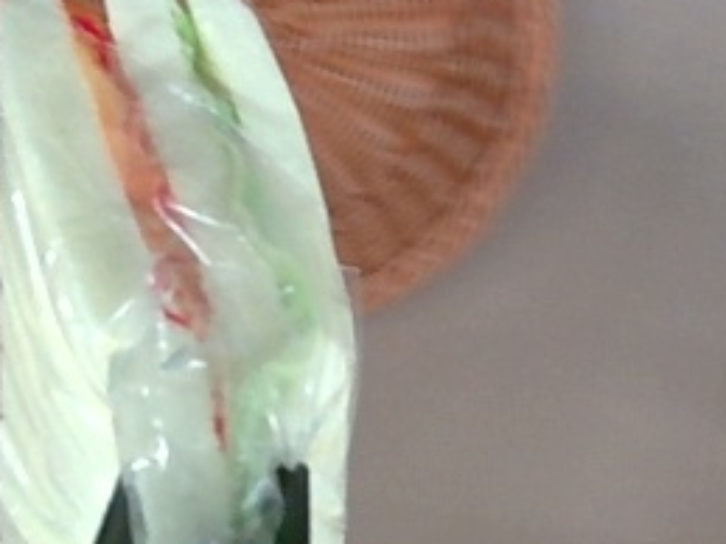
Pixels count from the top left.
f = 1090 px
Estimate the camera's range to point (x=217, y=447). In inches, please. -> 5.6 inches.
Does the camera see point (x=79, y=217) at a greater distance than point (x=531, y=250)? Yes or no? -> No.
am i right that point (x=138, y=295) is further from camera than point (x=399, y=480)
Yes or no? -> No.
